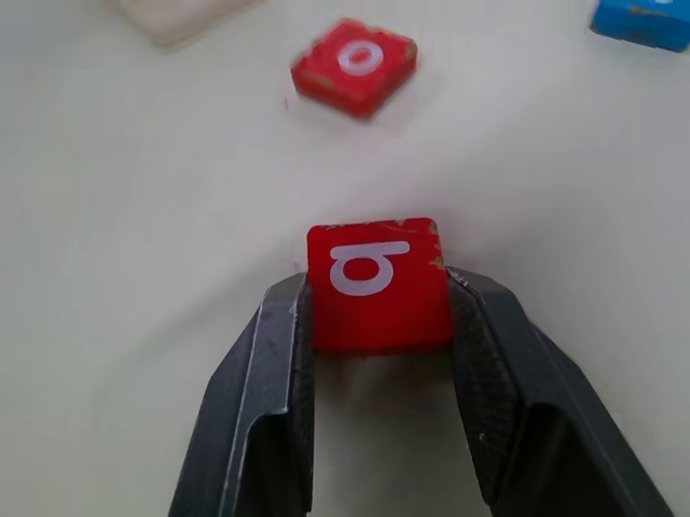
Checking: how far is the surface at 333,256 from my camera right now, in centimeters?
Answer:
10.4 cm.
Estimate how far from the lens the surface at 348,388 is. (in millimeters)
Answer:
101 mm.
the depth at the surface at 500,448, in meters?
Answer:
0.064 m.
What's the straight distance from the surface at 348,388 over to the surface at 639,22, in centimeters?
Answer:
14.9 cm.
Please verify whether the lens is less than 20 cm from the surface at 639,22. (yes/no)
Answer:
Yes.
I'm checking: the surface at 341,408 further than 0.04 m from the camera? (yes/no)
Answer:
Yes.
